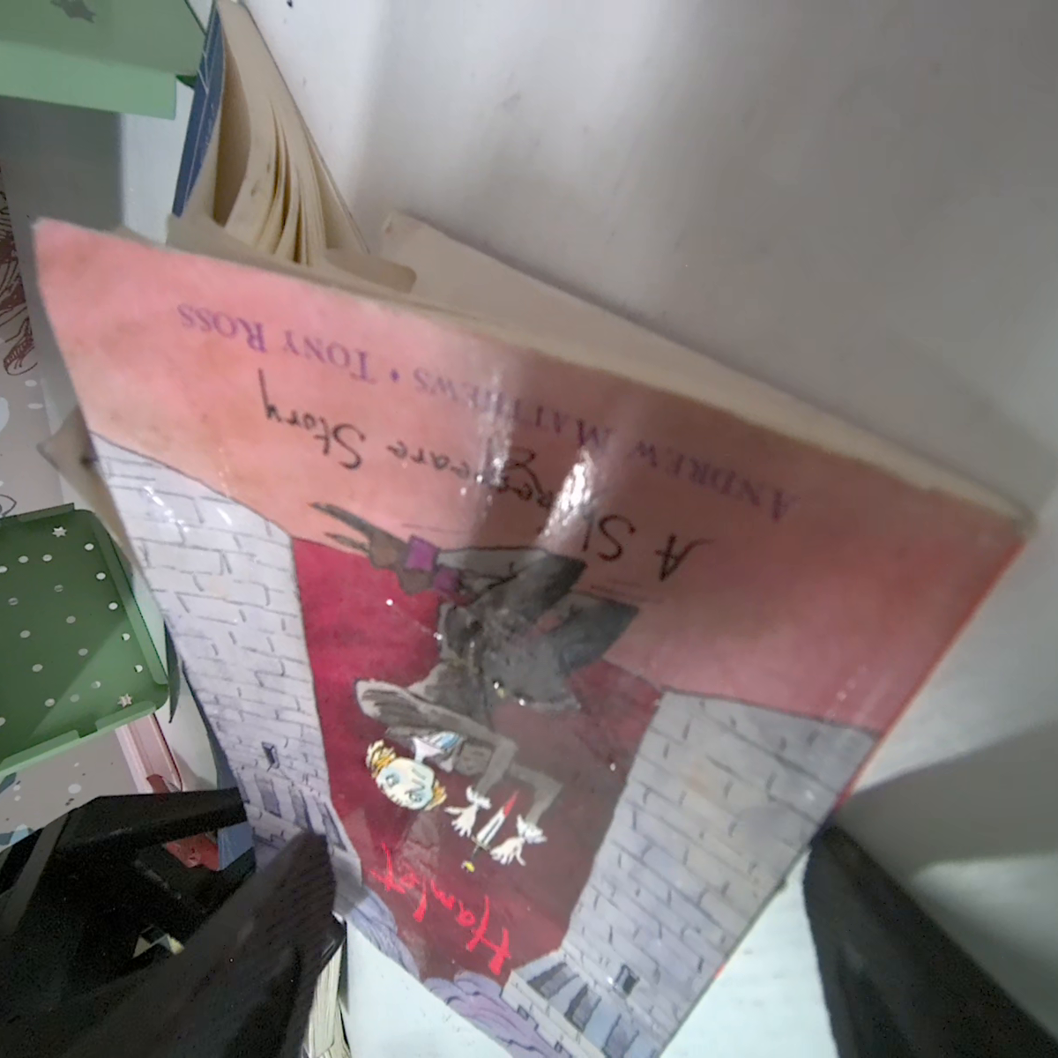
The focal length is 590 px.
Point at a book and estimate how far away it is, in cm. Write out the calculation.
Pixel: (567, 604)
Opposite edges: (38, 268), (822, 821)
Span in the image = √((822 - 38)² + (821 - 268)²) = 959 px
Physical span ≈ 13.3 cm
Distance from the camera = focal length × physical span / span in the image = 590 × 13.3 / 959 = 8.2 cm
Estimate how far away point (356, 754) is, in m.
0.132
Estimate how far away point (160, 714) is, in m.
0.536
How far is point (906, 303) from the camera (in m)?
0.065
